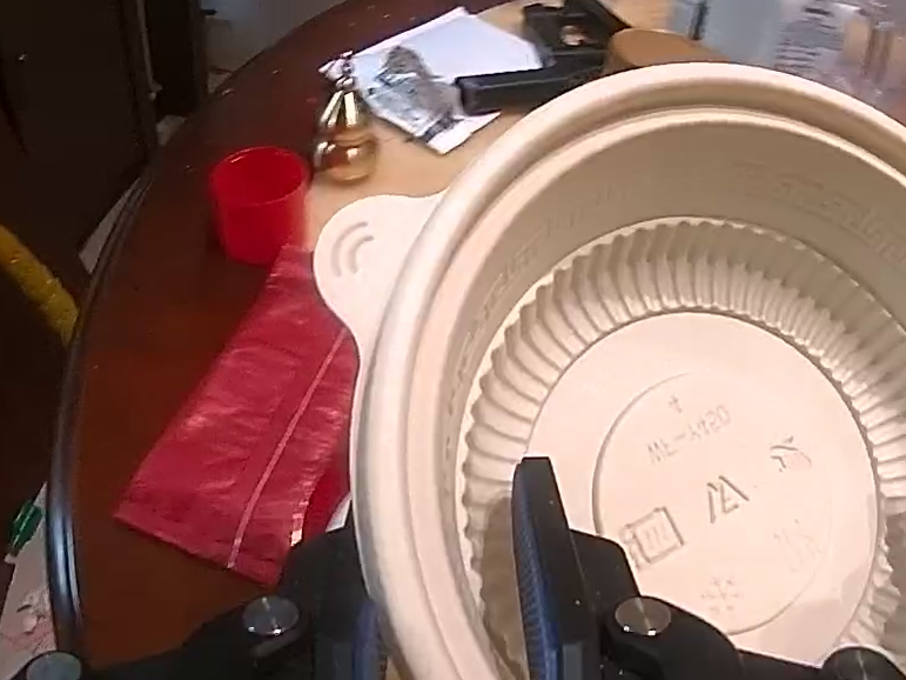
Side to side, the width of the red cup is about 52 mm.
The distance from the camera to the cream plastic bowl comes out to 140 mm.
